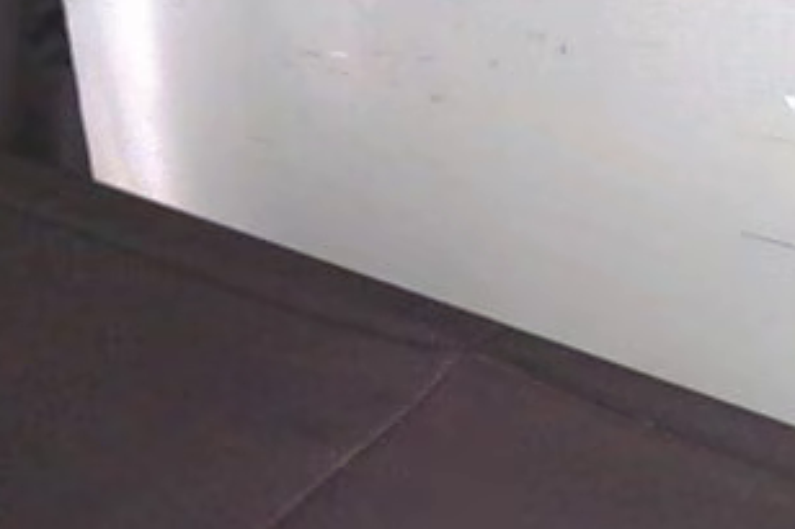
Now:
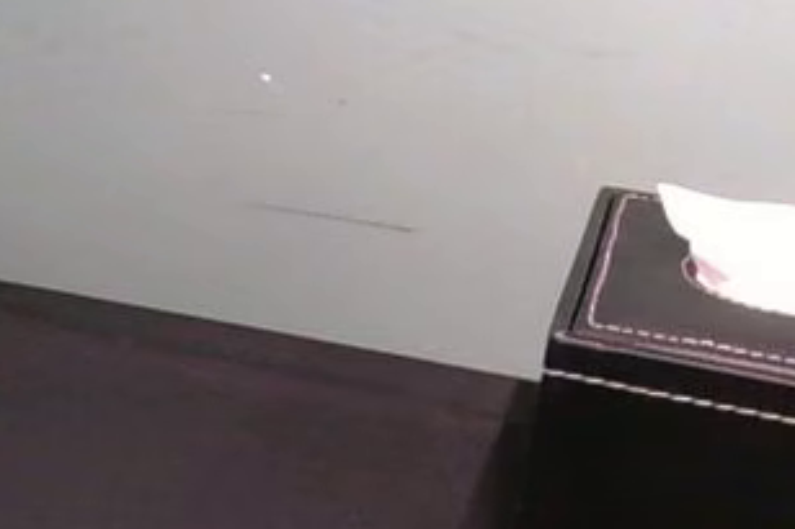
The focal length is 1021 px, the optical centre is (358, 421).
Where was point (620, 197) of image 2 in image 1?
out of view
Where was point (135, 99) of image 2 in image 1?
[638, 112]
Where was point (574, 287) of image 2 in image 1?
out of view
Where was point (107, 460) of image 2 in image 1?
out of view
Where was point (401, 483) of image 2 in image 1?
out of view
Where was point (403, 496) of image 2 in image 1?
out of view
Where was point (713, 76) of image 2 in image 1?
out of view
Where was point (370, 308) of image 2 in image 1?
out of view
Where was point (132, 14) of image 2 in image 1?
[653, 24]
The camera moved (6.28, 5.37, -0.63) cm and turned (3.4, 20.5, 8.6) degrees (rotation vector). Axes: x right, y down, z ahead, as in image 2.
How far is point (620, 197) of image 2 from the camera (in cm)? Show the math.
In image 1: out of view, so can't triangulate
Depth ≈ 34.7 cm
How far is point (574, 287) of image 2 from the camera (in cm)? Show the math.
In image 1: out of view, so can't triangulate
Depth ≈ 28.1 cm
